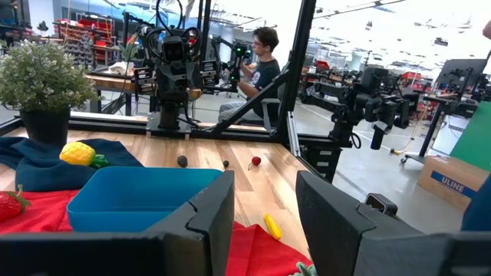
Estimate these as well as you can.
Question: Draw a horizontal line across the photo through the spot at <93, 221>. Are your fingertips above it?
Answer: Yes

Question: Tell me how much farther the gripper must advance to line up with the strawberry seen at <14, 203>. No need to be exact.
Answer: ~18 cm

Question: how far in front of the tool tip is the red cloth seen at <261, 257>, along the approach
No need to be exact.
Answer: ~16 cm

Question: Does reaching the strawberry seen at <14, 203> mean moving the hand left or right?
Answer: Left

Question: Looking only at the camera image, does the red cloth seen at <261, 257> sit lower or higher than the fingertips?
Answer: Lower

